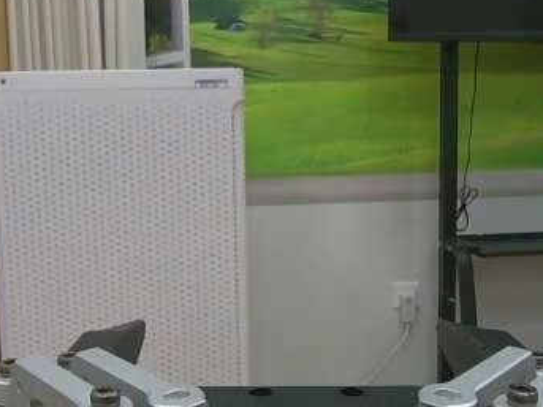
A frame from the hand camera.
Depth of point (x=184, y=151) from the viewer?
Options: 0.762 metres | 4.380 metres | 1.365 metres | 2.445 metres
1.365 metres
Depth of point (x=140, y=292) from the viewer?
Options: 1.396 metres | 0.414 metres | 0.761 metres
1.396 metres
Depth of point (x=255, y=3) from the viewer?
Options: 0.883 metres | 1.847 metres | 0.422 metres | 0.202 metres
1.847 metres
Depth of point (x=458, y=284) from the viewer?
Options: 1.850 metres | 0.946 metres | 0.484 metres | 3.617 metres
1.850 metres
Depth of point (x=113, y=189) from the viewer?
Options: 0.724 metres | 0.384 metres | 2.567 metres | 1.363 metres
1.363 metres
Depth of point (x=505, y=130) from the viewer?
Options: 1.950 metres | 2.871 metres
1.950 metres
